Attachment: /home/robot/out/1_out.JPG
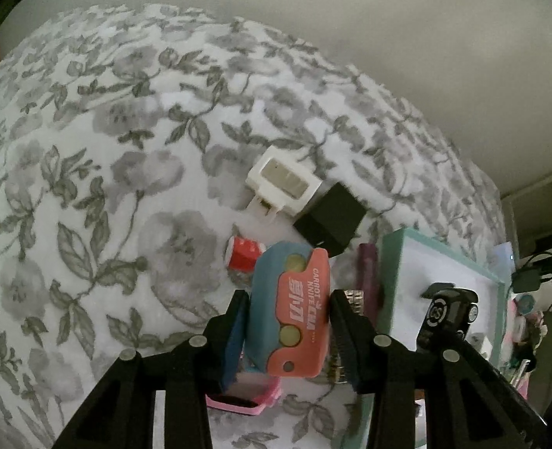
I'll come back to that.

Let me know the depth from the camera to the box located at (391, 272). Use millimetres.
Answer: 194
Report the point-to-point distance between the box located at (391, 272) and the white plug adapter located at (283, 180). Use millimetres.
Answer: 125
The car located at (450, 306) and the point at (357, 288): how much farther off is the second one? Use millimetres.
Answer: 86
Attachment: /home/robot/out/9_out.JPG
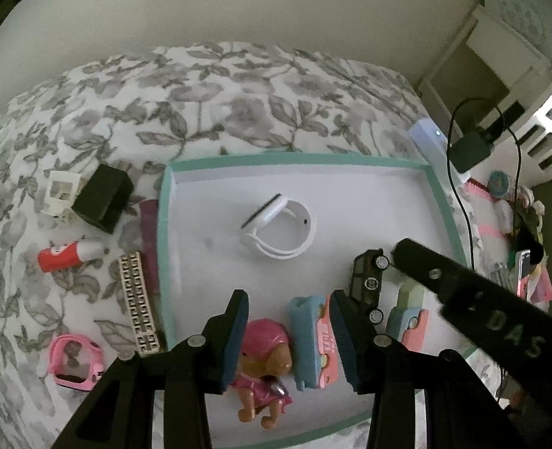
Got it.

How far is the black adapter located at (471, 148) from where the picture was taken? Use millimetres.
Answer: 227
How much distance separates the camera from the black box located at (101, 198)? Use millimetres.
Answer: 162
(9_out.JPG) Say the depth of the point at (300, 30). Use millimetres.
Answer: 337
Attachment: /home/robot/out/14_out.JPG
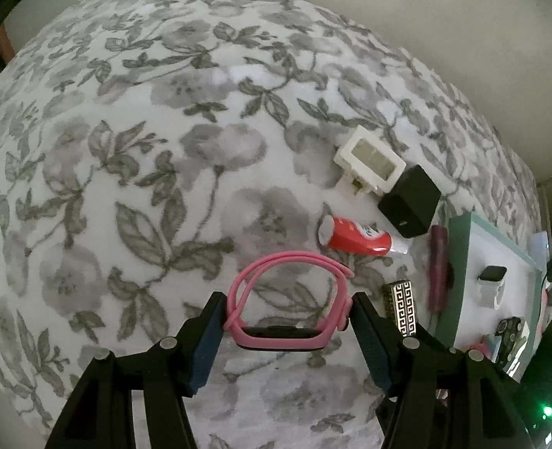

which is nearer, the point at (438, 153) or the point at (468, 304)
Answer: point at (468, 304)
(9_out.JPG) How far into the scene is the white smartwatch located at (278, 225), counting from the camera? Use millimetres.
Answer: 207
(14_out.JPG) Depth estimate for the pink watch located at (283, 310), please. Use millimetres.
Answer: 156
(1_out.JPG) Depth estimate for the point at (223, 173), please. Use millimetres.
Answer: 198
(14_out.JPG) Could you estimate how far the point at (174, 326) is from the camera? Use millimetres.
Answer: 140
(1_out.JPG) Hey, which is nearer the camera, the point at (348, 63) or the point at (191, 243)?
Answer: point at (191, 243)
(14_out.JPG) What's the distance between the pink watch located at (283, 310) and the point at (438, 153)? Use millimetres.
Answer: 240
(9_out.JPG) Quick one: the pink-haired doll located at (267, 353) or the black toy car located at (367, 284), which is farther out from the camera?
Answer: black toy car
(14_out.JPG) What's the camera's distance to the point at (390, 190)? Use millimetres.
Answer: 170
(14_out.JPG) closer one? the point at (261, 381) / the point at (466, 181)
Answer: point at (261, 381)
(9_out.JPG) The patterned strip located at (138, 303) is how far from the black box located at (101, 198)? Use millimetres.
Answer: 93
